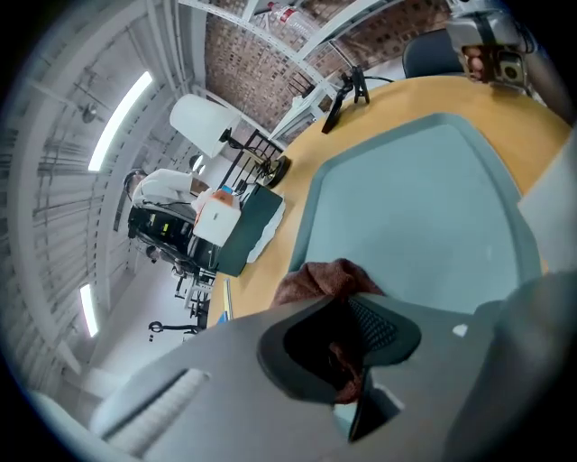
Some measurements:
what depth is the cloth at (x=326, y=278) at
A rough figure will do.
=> 0.11 metres.
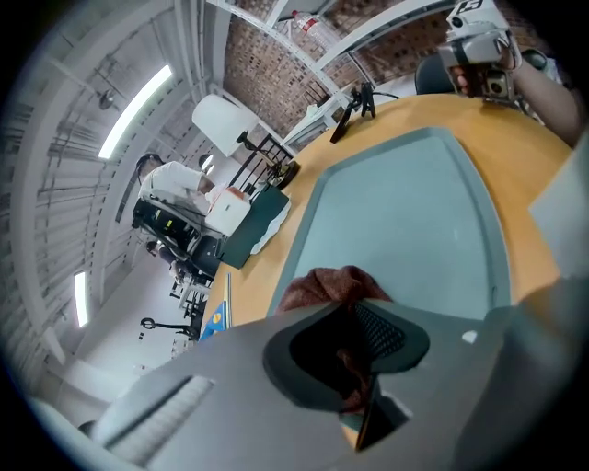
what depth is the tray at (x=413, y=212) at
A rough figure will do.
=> 0.12 metres.
